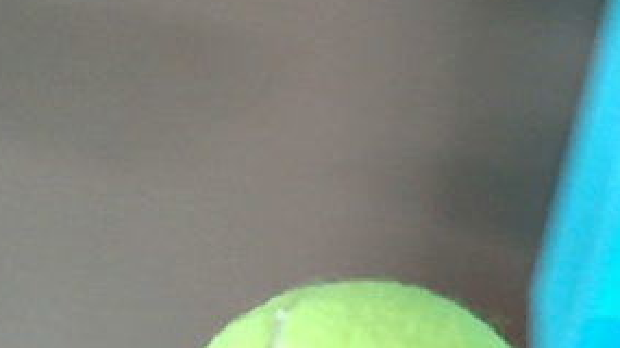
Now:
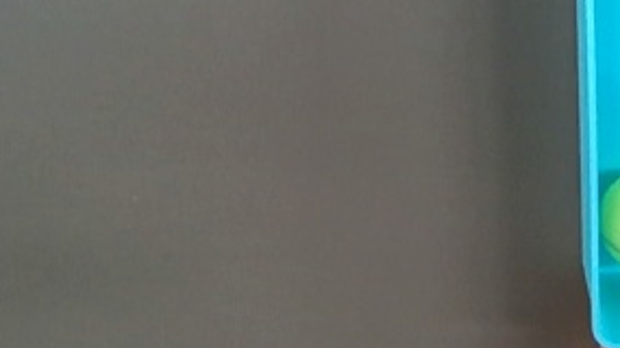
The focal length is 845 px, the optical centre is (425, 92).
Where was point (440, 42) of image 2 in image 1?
out of view
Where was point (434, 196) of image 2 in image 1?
[336, 154]
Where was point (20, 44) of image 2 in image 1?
out of view
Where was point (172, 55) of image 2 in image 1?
out of view
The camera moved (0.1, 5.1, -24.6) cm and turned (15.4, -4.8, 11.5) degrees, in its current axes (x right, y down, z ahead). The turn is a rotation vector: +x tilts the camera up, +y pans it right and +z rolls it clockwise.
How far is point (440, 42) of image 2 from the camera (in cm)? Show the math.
Same point in image 1: out of view, so can't triangulate
Estimated depth ≈ 56.5 cm
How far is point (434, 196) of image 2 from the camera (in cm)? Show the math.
Same point in image 1: (336, 154)
Lens distortion: small
Corrected for the turn = (336, 154) rotated by (-15.4, 4.8, -11.5) degrees = (442, 401)
Shift in y = 401 - 196 = 205 px
Pixels from centre = 401 - 92 = 309 px
Depth = (focal length × move down - pixels from centre × move ahead) / shift = (845 × 5.1 - 309 × (-24.6)) / 205 = (4309.5 - (-7601.4)) / 205 = 11910.9 / 205 = 58.1 cm
